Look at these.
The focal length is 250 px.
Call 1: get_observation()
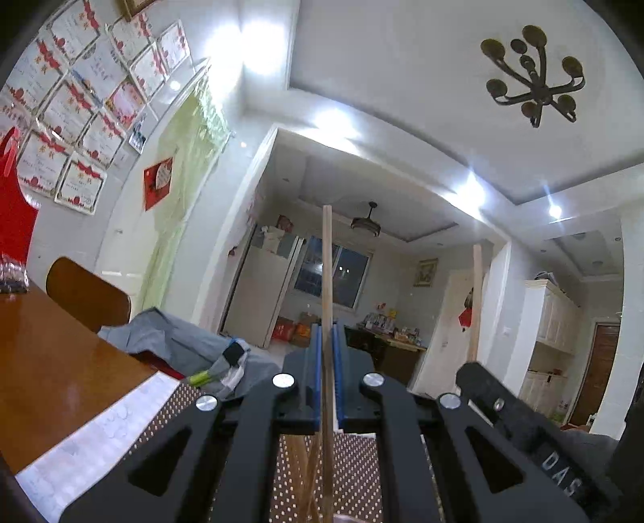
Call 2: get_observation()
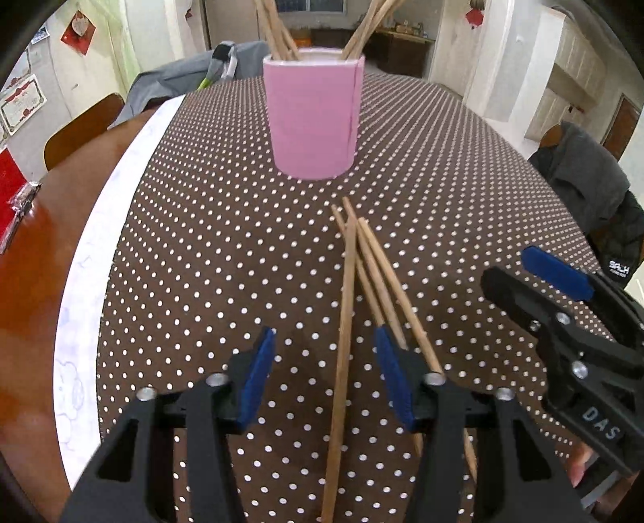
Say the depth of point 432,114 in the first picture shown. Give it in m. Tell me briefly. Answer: Close to 1.63 m.
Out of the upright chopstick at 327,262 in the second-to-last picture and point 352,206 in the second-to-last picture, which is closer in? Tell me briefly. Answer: The closer one is the upright chopstick at 327,262 in the second-to-last picture.
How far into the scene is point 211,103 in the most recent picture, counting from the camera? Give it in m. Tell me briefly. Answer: It's 0.33 m away.
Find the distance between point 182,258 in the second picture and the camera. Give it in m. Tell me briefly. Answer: Its depth is about 0.17 m.
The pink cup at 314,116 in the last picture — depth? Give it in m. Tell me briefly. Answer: Roughly 0.15 m from the viewpoint.
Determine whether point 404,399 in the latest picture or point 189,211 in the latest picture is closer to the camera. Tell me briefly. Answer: Point 404,399 in the latest picture is nearer the lens.
